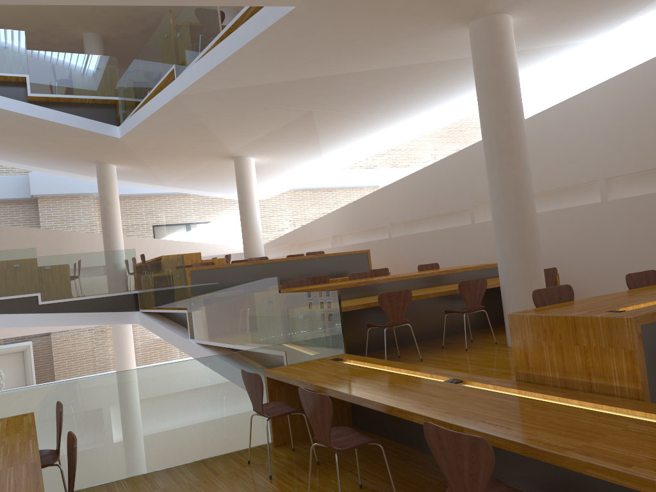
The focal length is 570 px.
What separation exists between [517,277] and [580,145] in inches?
94.3

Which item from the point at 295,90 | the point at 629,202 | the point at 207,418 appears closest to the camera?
the point at 207,418

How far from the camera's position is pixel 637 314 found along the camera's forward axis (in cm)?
265

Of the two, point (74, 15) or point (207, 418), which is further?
point (74, 15)

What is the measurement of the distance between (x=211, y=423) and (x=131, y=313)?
6447 millimetres

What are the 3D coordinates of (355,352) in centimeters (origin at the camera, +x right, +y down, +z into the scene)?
(30, 115, 616)

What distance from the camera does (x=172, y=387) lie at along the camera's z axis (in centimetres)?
430

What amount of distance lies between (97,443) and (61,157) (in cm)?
1009

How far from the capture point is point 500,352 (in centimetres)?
539

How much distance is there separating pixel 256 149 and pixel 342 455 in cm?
803

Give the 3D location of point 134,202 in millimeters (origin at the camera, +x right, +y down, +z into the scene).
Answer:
(-5106, -1160, 15019)

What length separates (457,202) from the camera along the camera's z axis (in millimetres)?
8849

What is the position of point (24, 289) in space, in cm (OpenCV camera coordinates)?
(-506, 72, 948)

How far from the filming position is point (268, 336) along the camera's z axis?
6.12m

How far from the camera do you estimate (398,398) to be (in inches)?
122

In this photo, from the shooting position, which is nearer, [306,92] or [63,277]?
[306,92]

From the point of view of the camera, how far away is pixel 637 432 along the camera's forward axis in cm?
217

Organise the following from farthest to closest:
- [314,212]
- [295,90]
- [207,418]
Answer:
[314,212] → [295,90] → [207,418]

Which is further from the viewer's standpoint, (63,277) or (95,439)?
(63,277)

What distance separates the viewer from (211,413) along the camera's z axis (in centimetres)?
440

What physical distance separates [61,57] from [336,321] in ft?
26.5

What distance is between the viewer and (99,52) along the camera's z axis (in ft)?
42.3

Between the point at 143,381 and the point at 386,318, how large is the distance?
2.98 m
